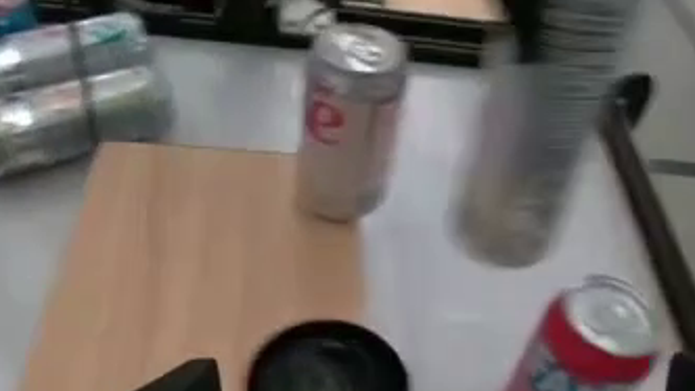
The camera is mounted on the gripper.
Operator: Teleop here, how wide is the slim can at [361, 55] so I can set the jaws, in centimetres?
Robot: 6
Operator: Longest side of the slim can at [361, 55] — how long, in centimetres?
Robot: 13
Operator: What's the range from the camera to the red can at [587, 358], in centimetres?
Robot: 35
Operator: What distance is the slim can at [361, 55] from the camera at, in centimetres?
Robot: 41
